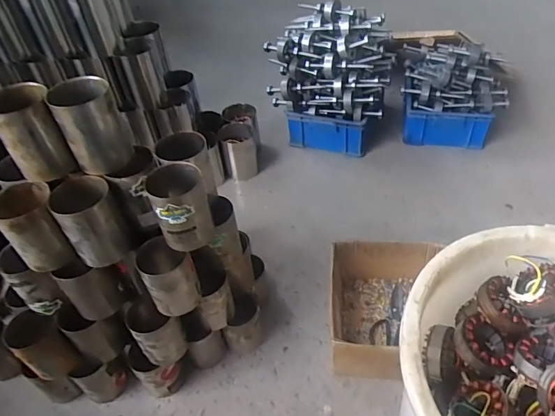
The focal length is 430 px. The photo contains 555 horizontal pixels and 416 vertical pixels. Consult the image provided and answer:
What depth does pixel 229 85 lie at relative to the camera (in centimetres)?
191.6

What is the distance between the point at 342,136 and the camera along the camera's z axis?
57.17 inches

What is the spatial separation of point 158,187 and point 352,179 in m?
0.80

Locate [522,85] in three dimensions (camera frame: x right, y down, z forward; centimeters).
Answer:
(107.7, -54.0, 182.4)

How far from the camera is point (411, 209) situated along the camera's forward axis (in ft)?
4.38

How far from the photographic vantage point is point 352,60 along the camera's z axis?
1335mm

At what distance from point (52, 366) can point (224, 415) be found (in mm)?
389

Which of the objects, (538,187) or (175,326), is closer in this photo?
(175,326)

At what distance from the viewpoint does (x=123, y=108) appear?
1.24m

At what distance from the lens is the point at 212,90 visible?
184.5 cm

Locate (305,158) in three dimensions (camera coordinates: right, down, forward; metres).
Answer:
(0.097, -0.172, 1.481)

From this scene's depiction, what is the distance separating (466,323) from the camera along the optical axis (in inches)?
25.19

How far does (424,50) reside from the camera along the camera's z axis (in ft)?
5.21

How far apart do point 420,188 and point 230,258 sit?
30.99 inches

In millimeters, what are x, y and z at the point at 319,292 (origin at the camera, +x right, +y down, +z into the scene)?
(119, 236, 1192)

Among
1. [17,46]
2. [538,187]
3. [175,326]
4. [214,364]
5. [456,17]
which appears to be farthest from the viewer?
[456,17]

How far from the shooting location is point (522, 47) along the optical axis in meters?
2.10

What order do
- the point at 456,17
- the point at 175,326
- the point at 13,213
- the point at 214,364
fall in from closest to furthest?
the point at 13,213, the point at 175,326, the point at 214,364, the point at 456,17

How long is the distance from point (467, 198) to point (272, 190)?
2.052ft

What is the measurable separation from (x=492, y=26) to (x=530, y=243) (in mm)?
2150

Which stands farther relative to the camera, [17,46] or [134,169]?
[17,46]

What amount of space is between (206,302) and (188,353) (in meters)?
0.16

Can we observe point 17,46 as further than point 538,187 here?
No
